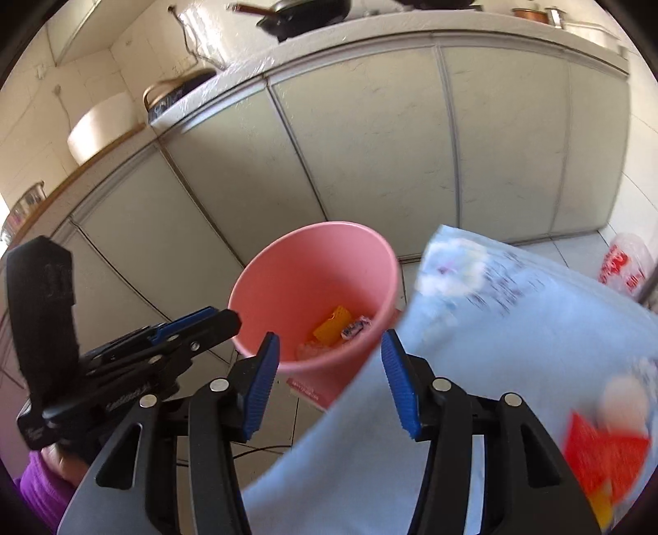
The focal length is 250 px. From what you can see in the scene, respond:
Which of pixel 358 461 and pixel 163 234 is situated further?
pixel 163 234

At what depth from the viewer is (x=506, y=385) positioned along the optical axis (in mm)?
160

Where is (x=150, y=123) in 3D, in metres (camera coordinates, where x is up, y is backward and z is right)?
(0.429, -0.506, -0.520)

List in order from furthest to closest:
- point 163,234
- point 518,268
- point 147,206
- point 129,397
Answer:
1. point 163,234
2. point 147,206
3. point 518,268
4. point 129,397

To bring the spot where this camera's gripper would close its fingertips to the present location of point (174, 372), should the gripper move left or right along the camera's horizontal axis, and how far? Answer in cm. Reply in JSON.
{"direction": "left", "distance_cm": 8.0}

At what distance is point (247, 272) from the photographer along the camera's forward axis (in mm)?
354

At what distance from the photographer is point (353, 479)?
15.3cm

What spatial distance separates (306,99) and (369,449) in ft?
2.063

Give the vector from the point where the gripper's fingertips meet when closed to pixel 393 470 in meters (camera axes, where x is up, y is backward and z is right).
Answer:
(-0.120, -0.021, 0.049)

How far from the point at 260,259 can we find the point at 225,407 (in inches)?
12.39

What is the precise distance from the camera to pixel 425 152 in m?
0.550

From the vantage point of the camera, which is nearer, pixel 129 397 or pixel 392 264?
pixel 129 397

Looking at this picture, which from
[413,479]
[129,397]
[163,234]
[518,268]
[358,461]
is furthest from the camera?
[163,234]

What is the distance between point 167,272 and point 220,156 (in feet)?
1.148

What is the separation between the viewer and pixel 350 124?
0.524 m

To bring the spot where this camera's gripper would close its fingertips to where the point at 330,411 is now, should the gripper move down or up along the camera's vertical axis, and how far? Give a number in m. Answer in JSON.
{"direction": "down", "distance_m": 0.088}

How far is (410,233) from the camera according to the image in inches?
29.60

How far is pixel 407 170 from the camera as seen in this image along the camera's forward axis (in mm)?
598

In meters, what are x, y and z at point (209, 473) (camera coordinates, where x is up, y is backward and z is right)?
(-0.046, -0.039, -0.027)

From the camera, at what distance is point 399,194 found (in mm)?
654

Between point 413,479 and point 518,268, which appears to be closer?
point 413,479

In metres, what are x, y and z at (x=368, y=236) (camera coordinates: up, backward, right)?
(0.046, -0.325, 0.050)

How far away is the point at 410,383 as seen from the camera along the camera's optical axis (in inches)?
3.08

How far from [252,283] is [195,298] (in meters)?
0.437

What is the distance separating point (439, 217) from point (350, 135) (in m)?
0.354

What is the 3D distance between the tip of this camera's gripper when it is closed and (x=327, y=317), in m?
0.348

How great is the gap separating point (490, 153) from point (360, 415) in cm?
66.4
